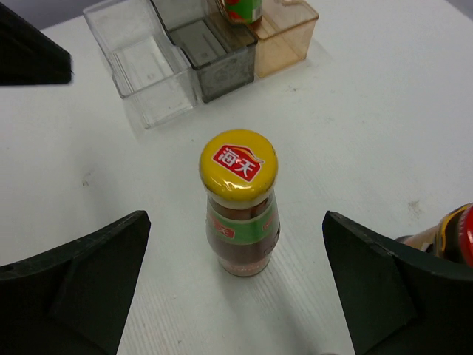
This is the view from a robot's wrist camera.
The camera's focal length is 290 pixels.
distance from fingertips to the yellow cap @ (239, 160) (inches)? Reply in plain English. From the fingertips, the distance to the yellow cap @ (239, 160) comes to 1.6 in.
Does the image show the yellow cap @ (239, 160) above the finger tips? Yes.
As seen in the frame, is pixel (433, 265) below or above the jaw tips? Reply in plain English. In the frame, pixel (433, 265) is below the jaw tips.
